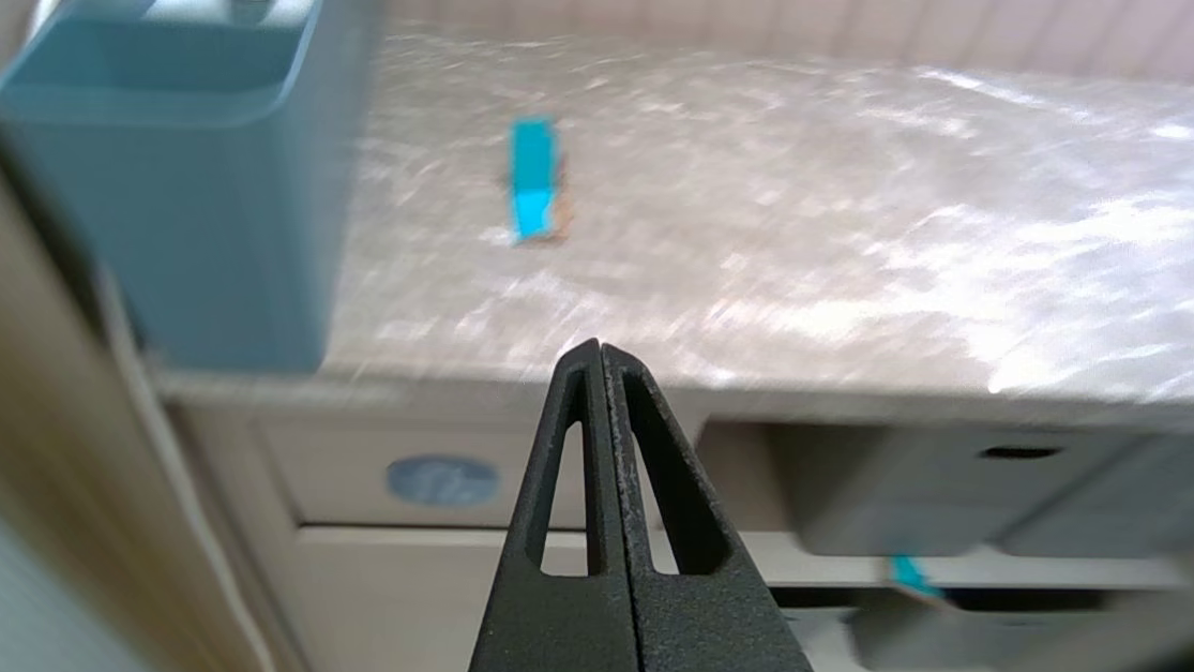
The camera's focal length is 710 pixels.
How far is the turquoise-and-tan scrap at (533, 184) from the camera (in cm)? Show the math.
True size ≈ 9.6 cm
Opposite edges: (532, 239), (535, 117)
Apparent size = √((535 − 532)² + (239 − 117)²) = 122 px
Depth = focal length × true size ÷ apparent size = 710 × 9.6 ÷ 122 = 55.9 cm
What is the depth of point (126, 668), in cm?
63.9
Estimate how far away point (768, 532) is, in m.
0.899
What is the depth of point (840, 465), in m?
0.772
